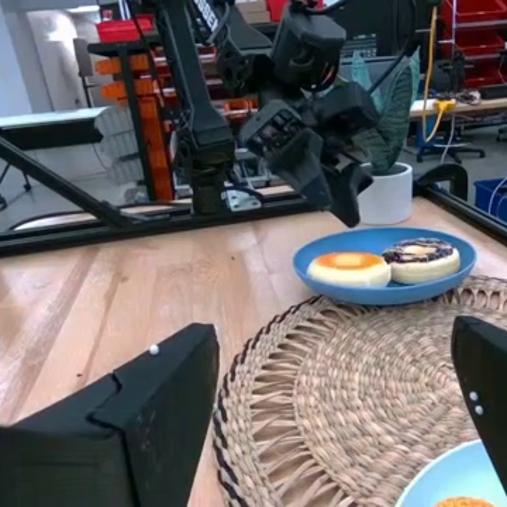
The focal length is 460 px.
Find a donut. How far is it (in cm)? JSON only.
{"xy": [342, 268], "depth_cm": 45.3}
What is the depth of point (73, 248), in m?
0.710
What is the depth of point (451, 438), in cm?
30.2
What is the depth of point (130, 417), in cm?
6.0
